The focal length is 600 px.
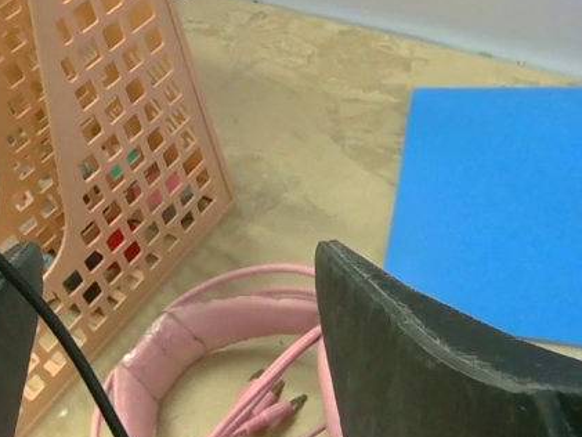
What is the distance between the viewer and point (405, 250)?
43.8 centimetres

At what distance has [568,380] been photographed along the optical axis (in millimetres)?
71

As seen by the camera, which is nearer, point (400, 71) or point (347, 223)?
point (347, 223)

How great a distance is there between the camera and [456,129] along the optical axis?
500 millimetres

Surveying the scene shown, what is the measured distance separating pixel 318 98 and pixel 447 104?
0.12 m

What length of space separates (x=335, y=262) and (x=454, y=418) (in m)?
0.06

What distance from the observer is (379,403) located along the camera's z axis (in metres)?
0.11

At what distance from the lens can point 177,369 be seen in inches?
15.30

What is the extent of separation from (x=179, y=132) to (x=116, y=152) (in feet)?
0.19

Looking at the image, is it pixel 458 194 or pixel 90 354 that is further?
pixel 458 194

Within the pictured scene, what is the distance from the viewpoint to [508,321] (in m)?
0.39

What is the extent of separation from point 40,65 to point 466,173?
316 millimetres

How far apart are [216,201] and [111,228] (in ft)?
0.36

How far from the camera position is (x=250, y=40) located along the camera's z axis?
68.8 centimetres

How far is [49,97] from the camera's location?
316 millimetres

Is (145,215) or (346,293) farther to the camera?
(145,215)

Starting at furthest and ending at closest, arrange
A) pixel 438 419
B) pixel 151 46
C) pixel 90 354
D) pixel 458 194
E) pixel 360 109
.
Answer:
pixel 360 109 → pixel 458 194 → pixel 90 354 → pixel 151 46 → pixel 438 419

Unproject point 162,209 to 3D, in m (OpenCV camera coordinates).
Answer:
(-0.094, -0.007, 0.427)

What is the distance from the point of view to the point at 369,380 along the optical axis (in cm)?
11.3

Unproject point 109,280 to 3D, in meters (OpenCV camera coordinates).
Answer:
(-0.134, 0.046, 0.431)

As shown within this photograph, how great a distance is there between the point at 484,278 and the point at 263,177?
19.6cm

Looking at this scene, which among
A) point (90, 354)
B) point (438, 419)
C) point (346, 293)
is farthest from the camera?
point (90, 354)

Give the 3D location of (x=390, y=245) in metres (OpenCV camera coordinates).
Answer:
(0.067, 0.018, 0.443)
